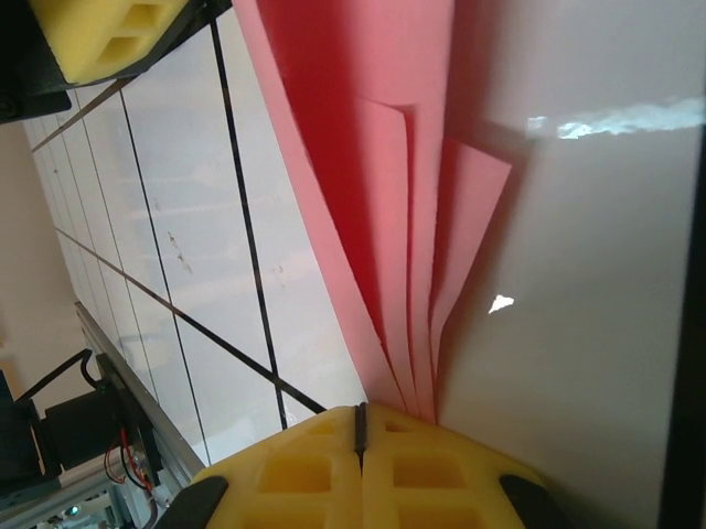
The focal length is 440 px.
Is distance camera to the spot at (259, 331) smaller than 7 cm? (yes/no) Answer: No
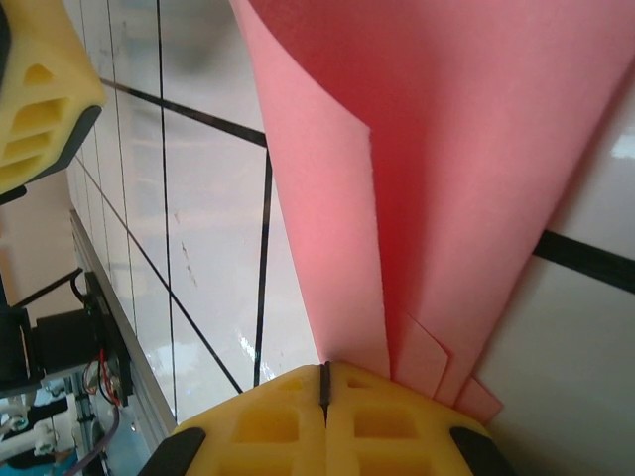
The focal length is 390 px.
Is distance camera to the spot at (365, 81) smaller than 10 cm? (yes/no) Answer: Yes
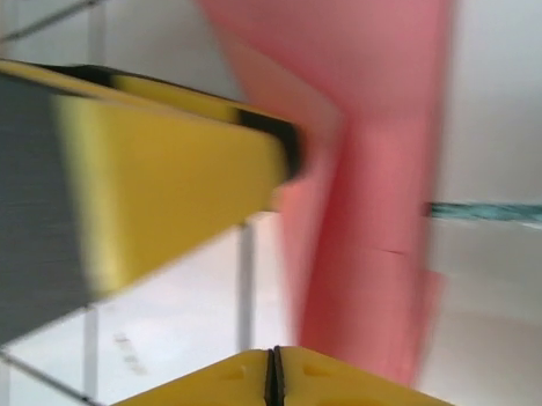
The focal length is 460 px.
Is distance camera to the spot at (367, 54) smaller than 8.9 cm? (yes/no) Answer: No
